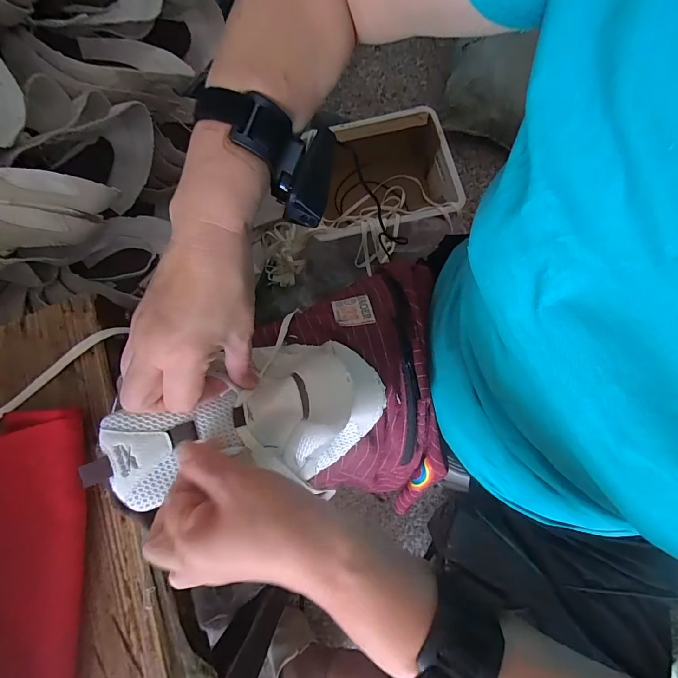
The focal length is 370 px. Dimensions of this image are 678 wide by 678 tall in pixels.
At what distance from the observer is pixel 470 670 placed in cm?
17.6

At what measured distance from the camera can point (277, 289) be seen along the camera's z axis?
809 millimetres

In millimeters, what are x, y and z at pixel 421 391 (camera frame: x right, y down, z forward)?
(77, 49, 348)

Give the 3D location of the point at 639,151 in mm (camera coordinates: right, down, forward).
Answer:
(132, -82, 163)

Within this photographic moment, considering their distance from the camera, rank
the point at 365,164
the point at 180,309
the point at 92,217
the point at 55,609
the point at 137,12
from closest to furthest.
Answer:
the point at 180,309 < the point at 55,609 < the point at 92,217 < the point at 137,12 < the point at 365,164

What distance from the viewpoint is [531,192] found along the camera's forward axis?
200 millimetres

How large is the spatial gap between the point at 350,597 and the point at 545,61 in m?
0.282

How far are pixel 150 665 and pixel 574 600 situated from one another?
391mm

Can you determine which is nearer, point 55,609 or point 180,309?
point 180,309

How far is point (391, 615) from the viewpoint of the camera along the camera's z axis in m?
0.187

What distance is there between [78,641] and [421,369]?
1.170 feet

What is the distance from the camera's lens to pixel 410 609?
0.189 meters

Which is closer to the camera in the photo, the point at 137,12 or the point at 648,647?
the point at 648,647

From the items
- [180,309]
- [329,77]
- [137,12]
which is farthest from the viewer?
[137,12]

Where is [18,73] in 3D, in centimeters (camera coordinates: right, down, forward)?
(-42.3, -35.2, 49.3)

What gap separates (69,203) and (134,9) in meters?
0.455

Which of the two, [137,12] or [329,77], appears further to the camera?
[137,12]

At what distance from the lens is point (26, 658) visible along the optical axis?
284 millimetres

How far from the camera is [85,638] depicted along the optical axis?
0.295m

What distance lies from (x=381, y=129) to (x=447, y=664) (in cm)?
79.3

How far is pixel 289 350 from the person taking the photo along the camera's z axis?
0.348 metres

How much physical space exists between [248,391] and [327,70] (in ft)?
0.791

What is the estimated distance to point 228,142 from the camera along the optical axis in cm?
23.0
